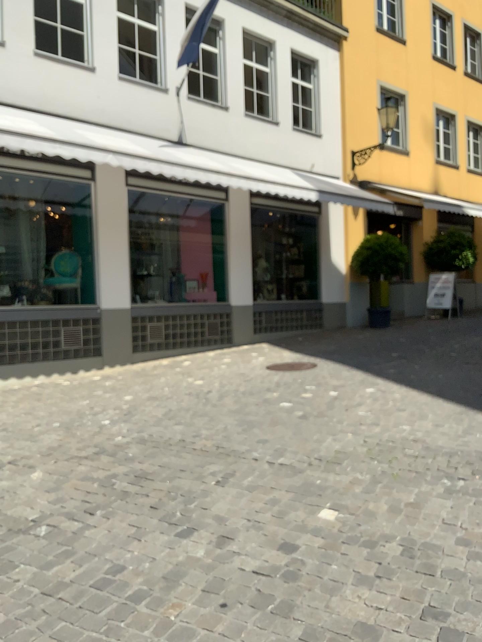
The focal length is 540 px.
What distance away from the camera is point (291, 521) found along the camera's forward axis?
9.53 ft

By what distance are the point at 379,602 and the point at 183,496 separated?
1.40 m

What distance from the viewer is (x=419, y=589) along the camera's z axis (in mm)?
2275

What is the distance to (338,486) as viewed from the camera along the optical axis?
11.0 feet

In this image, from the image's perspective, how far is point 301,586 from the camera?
7.59ft

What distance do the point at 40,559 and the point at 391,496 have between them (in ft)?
6.42

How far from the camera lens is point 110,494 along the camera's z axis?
10.9ft

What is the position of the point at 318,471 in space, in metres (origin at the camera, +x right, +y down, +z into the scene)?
(0.52, 1.03, 3.62)

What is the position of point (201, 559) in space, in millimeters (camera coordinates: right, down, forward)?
(-194, 1133, 2539)

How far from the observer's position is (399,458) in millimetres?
3844

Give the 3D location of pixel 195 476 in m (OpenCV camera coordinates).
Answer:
(-0.31, 1.04, 3.57)

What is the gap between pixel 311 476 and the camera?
3.53 m

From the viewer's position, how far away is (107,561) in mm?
2535

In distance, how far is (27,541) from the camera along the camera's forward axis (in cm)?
274
